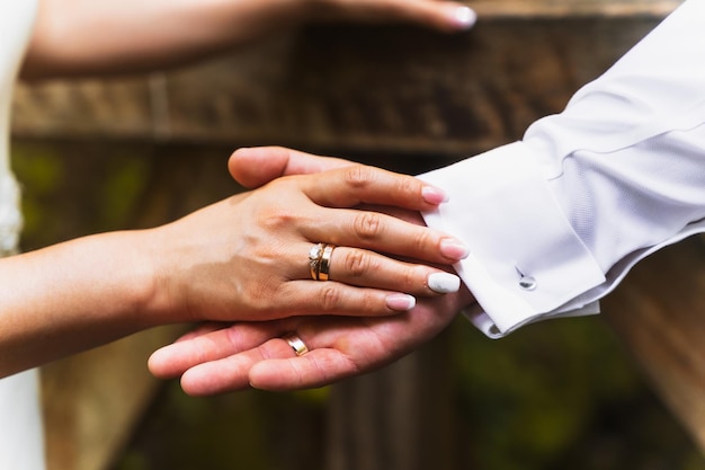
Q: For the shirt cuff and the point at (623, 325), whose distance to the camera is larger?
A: point at (623, 325)
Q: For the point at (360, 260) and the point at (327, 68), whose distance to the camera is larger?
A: point at (327, 68)
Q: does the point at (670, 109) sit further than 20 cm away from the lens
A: yes
